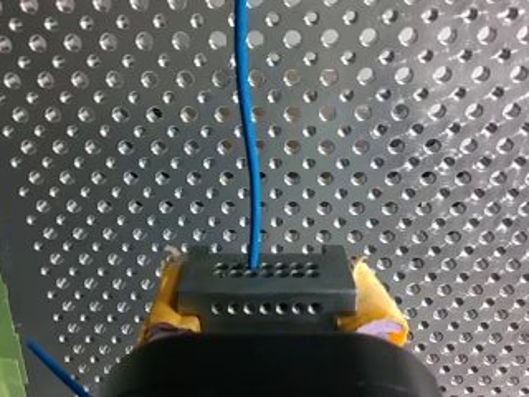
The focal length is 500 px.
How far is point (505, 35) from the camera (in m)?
0.258
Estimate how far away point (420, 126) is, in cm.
28.5
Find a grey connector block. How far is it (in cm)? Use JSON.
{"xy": [288, 296], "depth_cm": 11.4}
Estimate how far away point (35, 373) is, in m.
0.395
